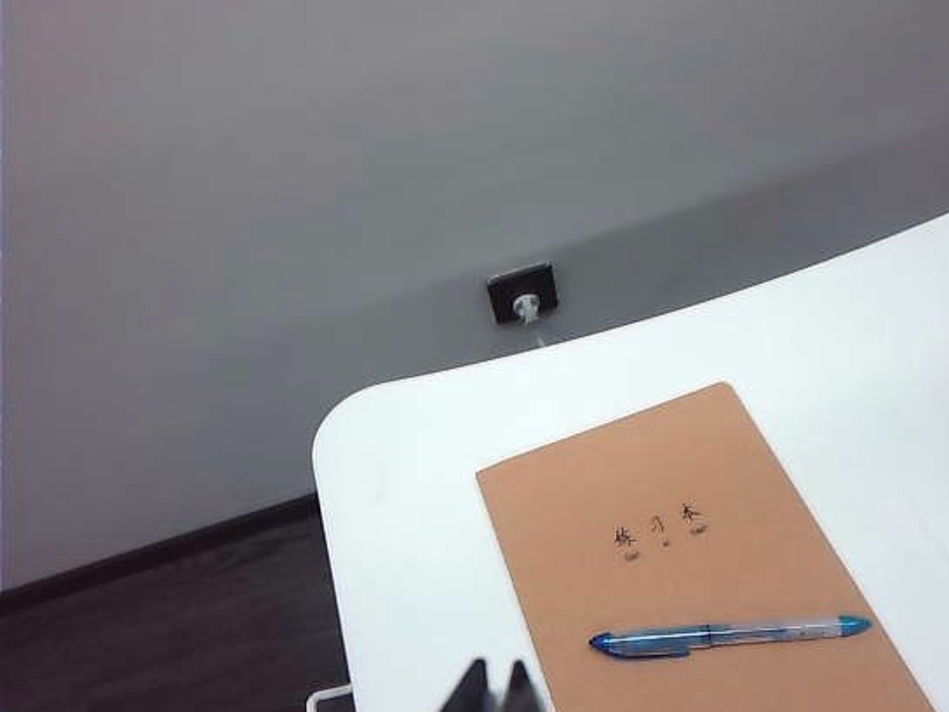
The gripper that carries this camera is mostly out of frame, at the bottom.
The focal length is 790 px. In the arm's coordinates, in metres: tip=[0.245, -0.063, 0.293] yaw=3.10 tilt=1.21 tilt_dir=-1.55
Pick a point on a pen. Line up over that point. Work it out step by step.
Pen: pixel (639, 643)
Where the gripper would land: below the image
Offset right in the image: about -0.006 m
Offset up in the image: about 0.134 m
Image right, in the arm's axes = (cos(yaw), sin(yaw)) = (cos(3.10), sin(3.10)) = (-0.999, 0.042)
Image up, in the arm's axes = (-sin(yaw), cos(yaw)) = (-0.042, -0.999)
Move = offset right * image right + offset up * image up = -0.006 * (-0.999, 0.042) + 0.134 * (-0.042, -0.999) = (0.000, -0.134) m
Target = tip + move = (0.245, -0.063) + (0.000, -0.134) = (0.245, -0.197) m
Distance to move = sqrt(0.000^2 + (-0.134)^2) = 0.134 m
Lined up before the move (within 0.02 m)? 0.134 >= 0.02, so no
